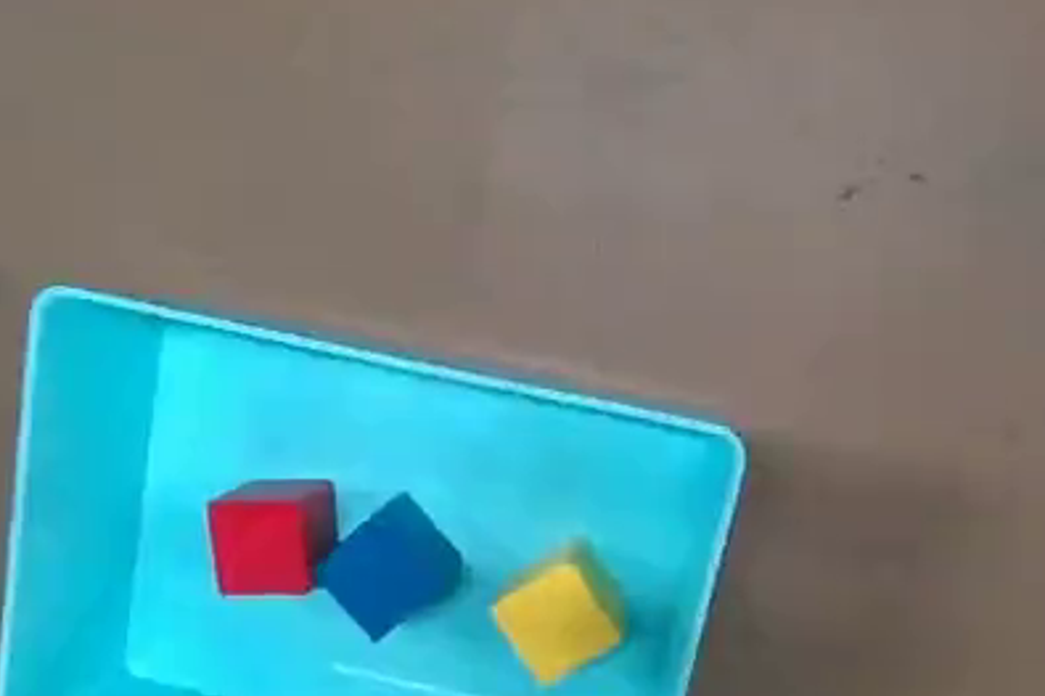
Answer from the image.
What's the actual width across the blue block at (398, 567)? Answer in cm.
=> 6.2 cm.
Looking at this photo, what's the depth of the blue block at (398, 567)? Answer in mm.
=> 505 mm.
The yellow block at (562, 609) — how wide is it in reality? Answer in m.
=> 0.058 m.
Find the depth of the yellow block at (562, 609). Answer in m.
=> 0.496 m.
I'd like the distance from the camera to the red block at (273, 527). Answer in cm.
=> 50.5 cm.
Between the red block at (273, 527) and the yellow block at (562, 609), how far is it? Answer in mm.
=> 148 mm.
